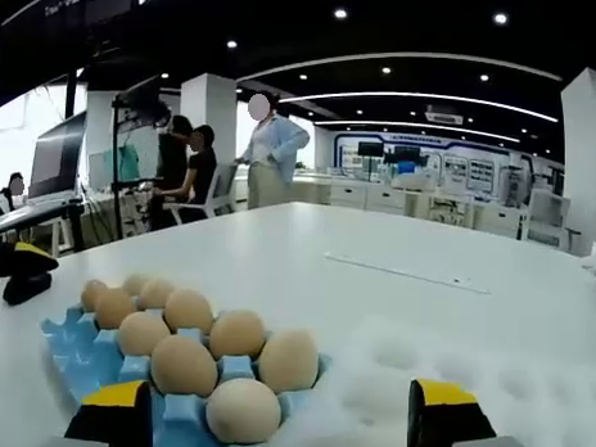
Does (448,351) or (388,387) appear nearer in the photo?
(388,387)

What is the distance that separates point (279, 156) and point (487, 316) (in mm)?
2059

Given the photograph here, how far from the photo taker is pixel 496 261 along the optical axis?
0.51 meters

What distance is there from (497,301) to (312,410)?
1.184 feet

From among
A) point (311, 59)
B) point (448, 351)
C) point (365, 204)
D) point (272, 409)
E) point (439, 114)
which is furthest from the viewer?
point (439, 114)

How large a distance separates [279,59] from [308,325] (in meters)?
4.69

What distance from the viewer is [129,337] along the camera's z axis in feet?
0.49

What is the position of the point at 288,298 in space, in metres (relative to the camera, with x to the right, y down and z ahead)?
(-0.012, 0.094, 0.331)

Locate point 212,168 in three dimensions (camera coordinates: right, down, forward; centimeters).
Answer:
(-69.3, -46.3, 213.3)

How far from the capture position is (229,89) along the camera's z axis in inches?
173.65

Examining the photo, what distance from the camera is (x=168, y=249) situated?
513 mm

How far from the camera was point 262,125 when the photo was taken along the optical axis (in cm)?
227.1

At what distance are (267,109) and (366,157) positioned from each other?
4059 mm

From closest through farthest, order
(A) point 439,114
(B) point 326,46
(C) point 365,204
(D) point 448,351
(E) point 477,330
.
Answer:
(D) point 448,351, (E) point 477,330, (C) point 365,204, (B) point 326,46, (A) point 439,114

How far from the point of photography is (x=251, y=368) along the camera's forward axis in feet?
0.51

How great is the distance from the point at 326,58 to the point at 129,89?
3.32 m

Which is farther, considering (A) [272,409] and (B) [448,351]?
(B) [448,351]

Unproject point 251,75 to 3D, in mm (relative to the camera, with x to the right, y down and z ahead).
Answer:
(-804, -2776, 4438)

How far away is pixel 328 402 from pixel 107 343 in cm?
16.3

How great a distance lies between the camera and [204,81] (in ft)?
12.91

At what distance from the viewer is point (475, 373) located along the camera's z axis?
0.478ft

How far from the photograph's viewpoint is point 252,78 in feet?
16.08

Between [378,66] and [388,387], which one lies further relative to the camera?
[378,66]
